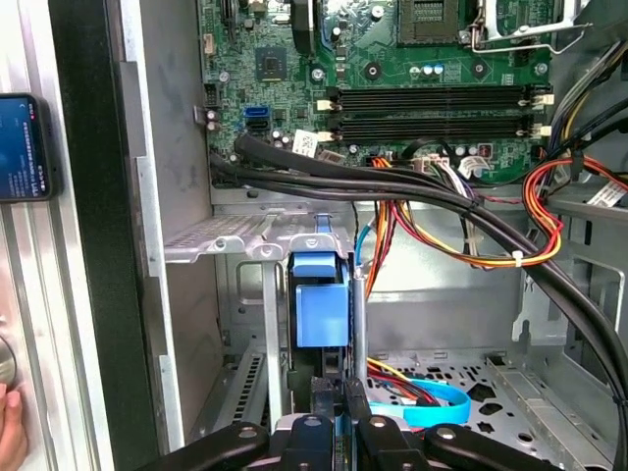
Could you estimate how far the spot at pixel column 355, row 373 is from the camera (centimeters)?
I'd say 17.2 centimeters.

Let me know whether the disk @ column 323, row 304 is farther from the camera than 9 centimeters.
yes

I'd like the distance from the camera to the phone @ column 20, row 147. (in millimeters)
I'd estimate 289 millimeters.

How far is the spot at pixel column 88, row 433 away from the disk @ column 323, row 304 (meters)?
I get 0.322 meters.

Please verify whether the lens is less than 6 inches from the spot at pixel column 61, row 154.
no

